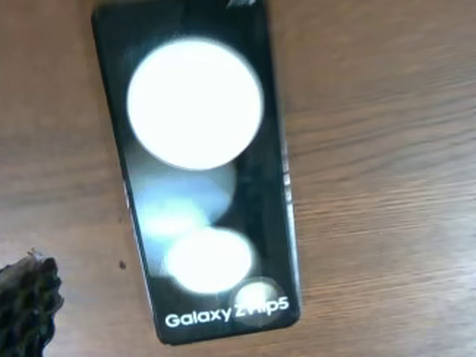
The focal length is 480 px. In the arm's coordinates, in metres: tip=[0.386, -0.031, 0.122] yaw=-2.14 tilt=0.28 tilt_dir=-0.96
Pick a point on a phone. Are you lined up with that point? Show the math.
Phone: pixel (179, 35)
Where the gripper would land: (254, 142)
Offset right in the picture: about -0.032 m
Offset up in the picture: about 0.047 m
Picture right, in the arm's axes = (cos(yaw), sin(yaw)) = (cos(-2.14), sin(-2.14)) = (-0.539, -0.842)
Picture up, in the arm's axes = (-sin(yaw), cos(yaw)) = (0.842, -0.539)
Move = offset right * picture right + offset up * picture up = -0.032 * (-0.539, -0.842) + 0.047 * (0.842, -0.539) = (0.057, 0.002) m
Target = tip + move = (0.386, -0.031) + (0.057, 0.002) = (0.443, -0.029) m
Distance to move = sqrt(0.057^2 + 0.002^2) = 0.057 m
Lined up (within 0.02 m)? 0.057 >= 0.02, so no
